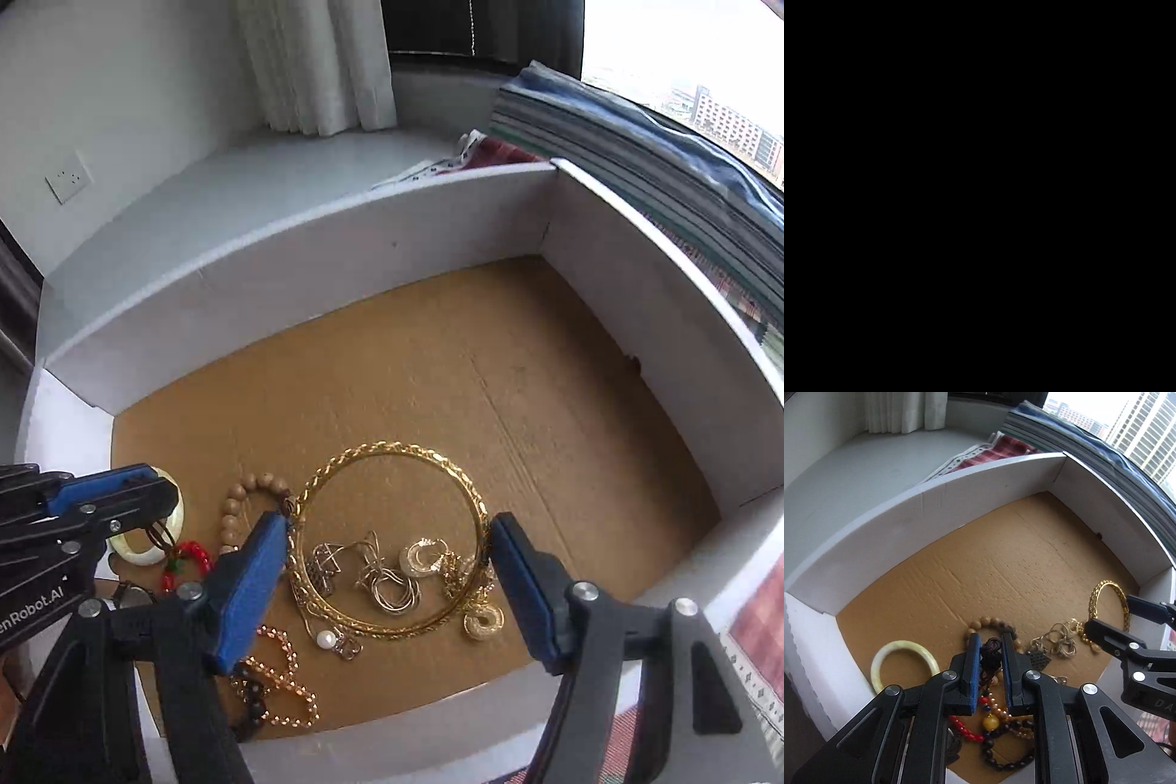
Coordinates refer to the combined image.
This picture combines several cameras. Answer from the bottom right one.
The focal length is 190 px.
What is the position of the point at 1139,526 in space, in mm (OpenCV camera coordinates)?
(277, -110, 224)

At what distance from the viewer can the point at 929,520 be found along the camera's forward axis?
0.197m

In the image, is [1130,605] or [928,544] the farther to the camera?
[928,544]

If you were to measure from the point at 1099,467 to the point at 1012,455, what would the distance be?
25.1cm

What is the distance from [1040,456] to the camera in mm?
222

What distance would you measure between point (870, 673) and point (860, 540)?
0.139 meters

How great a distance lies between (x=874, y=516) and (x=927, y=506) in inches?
2.32

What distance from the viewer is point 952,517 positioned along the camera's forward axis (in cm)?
22.3

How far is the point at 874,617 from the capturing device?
0.621 ft

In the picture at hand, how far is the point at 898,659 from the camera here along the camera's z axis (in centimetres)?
17.5

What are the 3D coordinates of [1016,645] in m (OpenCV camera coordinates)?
(0.039, 0.063, 0.195)

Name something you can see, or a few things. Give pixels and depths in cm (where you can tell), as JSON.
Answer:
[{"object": "plaid cloth", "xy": [1000, 455], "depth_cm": 38.3}, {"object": "pale jade bangle", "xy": [904, 663]}, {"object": "gold bangle", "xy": [1096, 593]}, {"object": "wooden bead bracelet", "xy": [990, 623]}, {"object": "white box", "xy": [929, 498], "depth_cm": 16.6}]

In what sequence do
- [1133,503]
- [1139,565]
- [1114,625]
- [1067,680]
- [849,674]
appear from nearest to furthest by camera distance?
[849,674], [1067,680], [1114,625], [1139,565], [1133,503]

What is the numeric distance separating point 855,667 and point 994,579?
0.652 ft

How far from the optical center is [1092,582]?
256 mm

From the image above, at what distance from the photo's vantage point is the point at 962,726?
0.153 m

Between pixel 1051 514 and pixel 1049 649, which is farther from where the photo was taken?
pixel 1051 514

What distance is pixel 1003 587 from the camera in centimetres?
22.8
